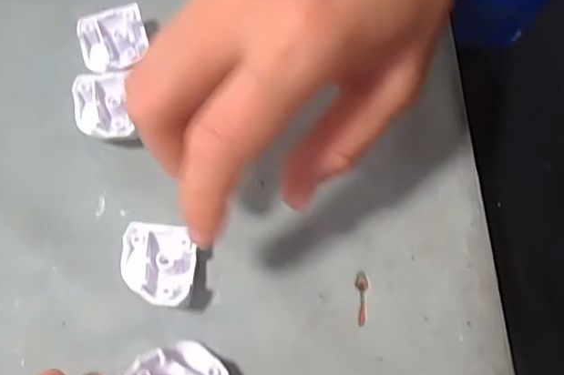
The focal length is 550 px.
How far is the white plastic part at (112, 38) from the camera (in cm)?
26.0
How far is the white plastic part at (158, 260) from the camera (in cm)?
22.6
